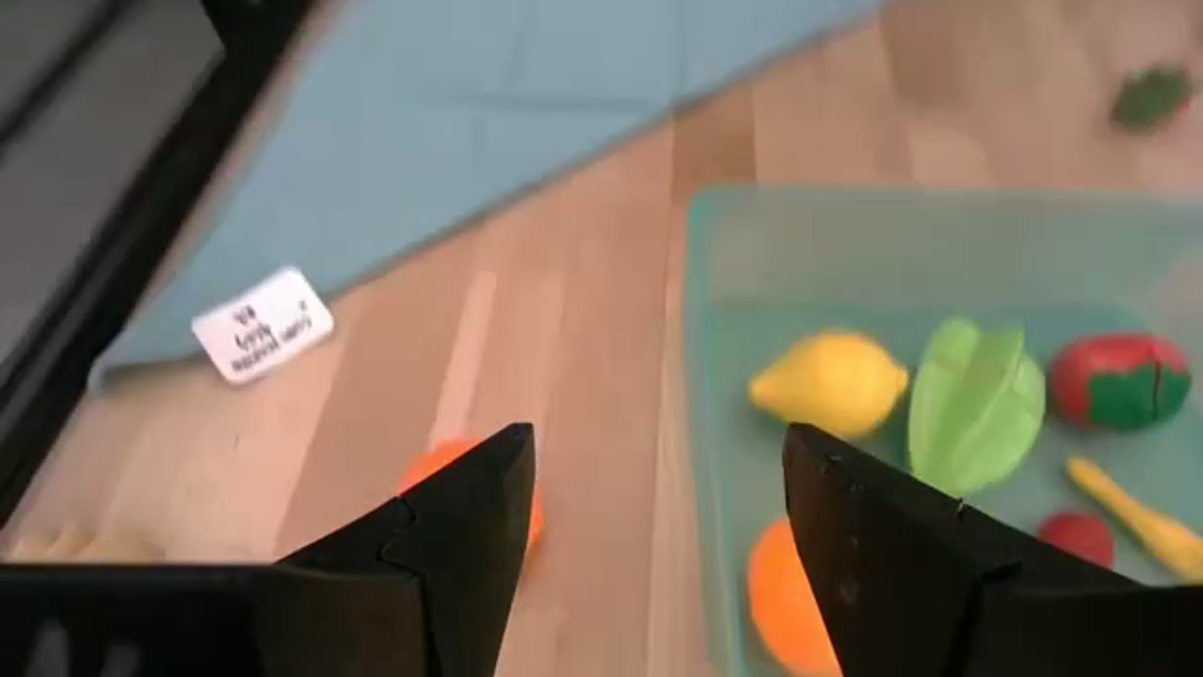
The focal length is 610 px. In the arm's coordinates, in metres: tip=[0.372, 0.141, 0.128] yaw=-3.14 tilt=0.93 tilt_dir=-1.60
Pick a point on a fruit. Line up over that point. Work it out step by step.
Fruit: pixel (1117, 373)
Where the gripper would land: (624, 598)
Gap right in the image ≈ 0.196 m
Gap up in the image ≈ 0.078 m
Image right, in the arm's axes = (cos(yaw), sin(yaw)) = (cos(-3.14), sin(-3.14)) = (-1.000, -0.002)
Image up, in the arm's axes = (-sin(yaw), cos(yaw)) = (0.002, -1.000)
Move = gap right × image right + gap up × image up = 0.196 × (-1.000, -0.002) + 0.078 × (0.002, -1.000) = (-0.196, -0.078) m
Target = tip + move = (0.372, 0.141) + (-0.196, -0.078) = (0.176, 0.063) m
Distance to move = √((-0.196)² + (-0.078)²) = 0.211 m
Lined up already (within 0.02 m)? 0.211 ≥ 0.02, so no
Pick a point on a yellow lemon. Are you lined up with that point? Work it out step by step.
Yellow lemon: pixel (833, 384)
Where the gripper would land: (624, 598)
Gap right in the image ≈ 0.079 m
Gap up in the image ≈ 0.070 m
Image right, in the arm's axes = (cos(yaw), sin(yaw)) = (cos(-3.14), sin(-3.14)) = (-1.000, -0.002)
Image up, in the arm's axes = (-sin(yaw), cos(yaw)) = (0.002, -1.000)
Move = gap right × image right + gap up × image up = 0.079 × (-1.000, -0.002) + 0.070 × (0.002, -1.000) = (-0.079, -0.070) m
Target = tip + move = (0.372, 0.141) + (-0.079, -0.070) = (0.293, 0.071) m
Distance to move = √((-0.079)² + (-0.070)²) = 0.106 m
Lined up (within 0.02 m)? 0.106 ≥ 0.02, so no
